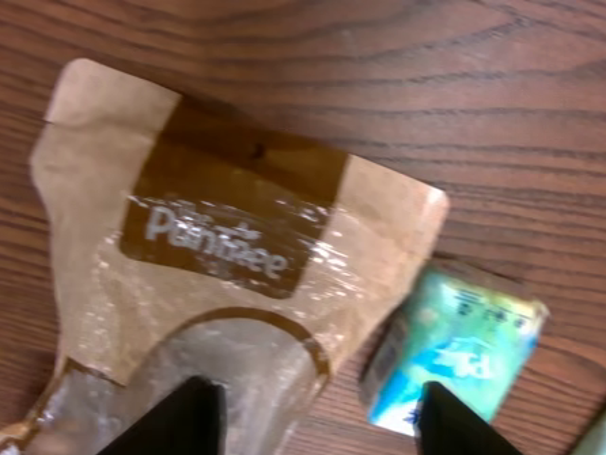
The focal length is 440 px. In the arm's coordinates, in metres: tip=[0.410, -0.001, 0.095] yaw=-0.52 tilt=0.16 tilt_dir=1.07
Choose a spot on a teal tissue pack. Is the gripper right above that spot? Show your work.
Teal tissue pack: at (465, 326)
Where the gripper would land: (315, 271)
Offset right in the picture ≈ 0.059 m
Offset up in the picture ≈ -0.019 m
Picture right, in the arm's axes = (cos(yaw), sin(yaw)) = (cos(-0.52), sin(-0.52)) = (0.868, -0.497)
Picture up, in the arm's axes = (-sin(yaw), cos(yaw)) = (0.497, 0.868)
Move = offset right * picture right + offset up * picture up = 0.059 * (0.868, -0.497) + (-0.019) * (0.497, 0.868) = (0.042, -0.046) m
Target = tip + move = (0.410, -0.001) + (0.042, -0.046) = (0.452, -0.047) m
Distance to move = sqrt(0.042^2 + (-0.046)^2) = 0.062 m
Lined up (within 0.02 m)? 0.062 >= 0.02, so no
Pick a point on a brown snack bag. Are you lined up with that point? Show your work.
Brown snack bag: at (243, 239)
Where the gripper would land: (315, 271)
Offset right in the picture ≈ -0.027 m
Offset up in the picture ≈ 0.013 m
Picture right, in the arm's axes = (cos(yaw), sin(yaw)) = (cos(-0.52), sin(-0.52)) = (0.868, -0.497)
Picture up, in the arm's axes = (-sin(yaw), cos(yaw)) = (0.497, 0.868)
Move = offset right * picture right + offset up * picture up = -0.027 * (0.868, -0.497) + 0.013 * (0.497, 0.868) = (-0.017, 0.025) m
Target = tip + move = (0.410, -0.001) + (-0.017, 0.025) = (0.393, 0.024) m
Distance to move = sqrt((-0.017)^2 + 0.025^2) = 0.030 m
Lined up (within 0.02 m)? 0.030 >= 0.02, so no
